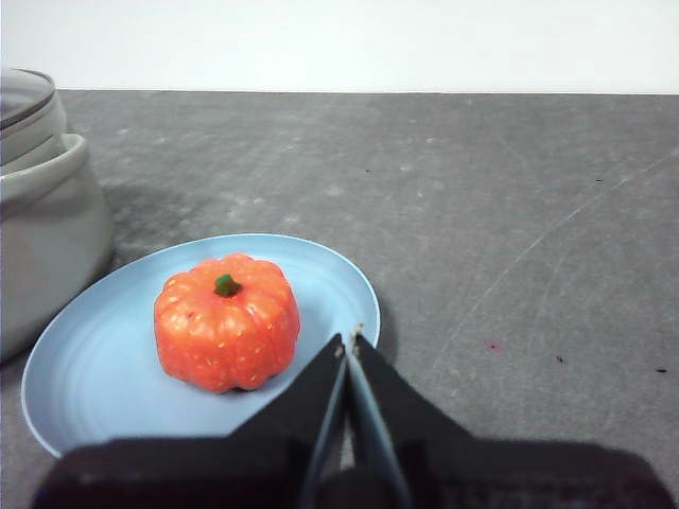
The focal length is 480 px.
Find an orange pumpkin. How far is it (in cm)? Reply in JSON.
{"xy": [225, 319], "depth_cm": 24.0}
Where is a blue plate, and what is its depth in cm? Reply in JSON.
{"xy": [94, 370], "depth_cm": 28.5}
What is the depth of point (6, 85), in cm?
35.5
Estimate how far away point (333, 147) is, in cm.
56.9
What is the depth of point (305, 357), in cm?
28.6
